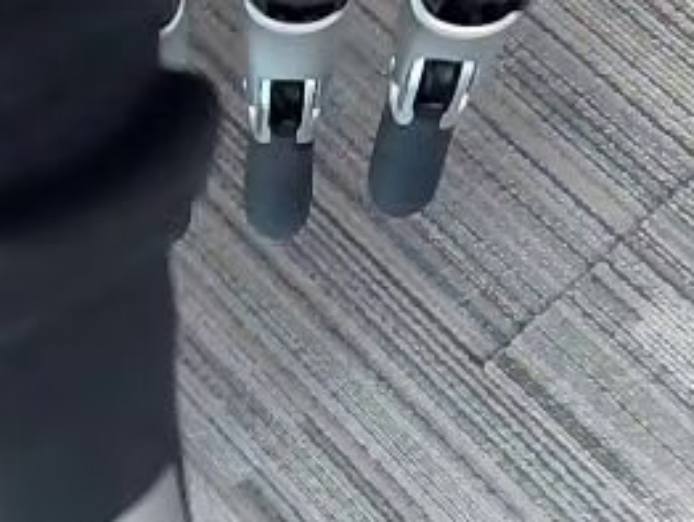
The camera's distance to the spot at pixel (271,218) comes out to 19.1 centimetres.
From the spot at pixel (393,189) to the spot at pixel (398,324) it is 41.4 centimetres.
Comparing the spot at pixel (393,189) with the spot at pixel (202,483), the object at greater depth is the spot at pixel (202,483).
For the spot at pixel (398,324) versus the spot at pixel (409,197), the deeper object is the spot at pixel (398,324).
Seen from the camera, the spot at pixel (679,1) lies at a depth of 58.9 centimetres.
The scene depth at the spot at pixel (666,51) is 58.7 centimetres.
The segment joining the spot at pixel (409,197) and the spot at pixel (202,483) has a length of 47.8 centimetres.
